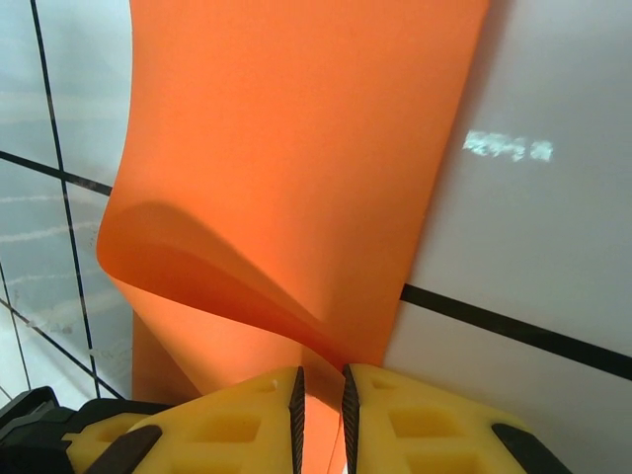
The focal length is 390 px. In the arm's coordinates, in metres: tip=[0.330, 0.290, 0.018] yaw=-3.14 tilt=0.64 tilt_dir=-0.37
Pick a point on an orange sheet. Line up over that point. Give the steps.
Orange sheet: pixel (290, 122)
Spot straight below the gripper: (330, 379)
Offset right in the picture ≈ -0.010 m
Offset up in the picture ≈ 0.060 m
Picture right, in the arm's axes = (cos(yaw), sin(yaw)) = (cos(-3.14), sin(-3.14)) = (-1.000, -0.002)
Picture up, in the arm's axes = (-sin(yaw), cos(yaw)) = (0.002, -1.000)
Move = offset right * picture right + offset up * picture up = -0.010 * (-1.000, -0.002) + 0.060 * (0.002, -1.000) = (0.010, -0.060) m
New position = tip + move = (0.330, 0.290) + (0.010, -0.060) = (0.340, 0.230) m
Distance to move = sqrt(0.010^2 + (-0.060)^2) = 0.061 m
Lined up already (within 0.02 m)? 0.061 >= 0.02, so no
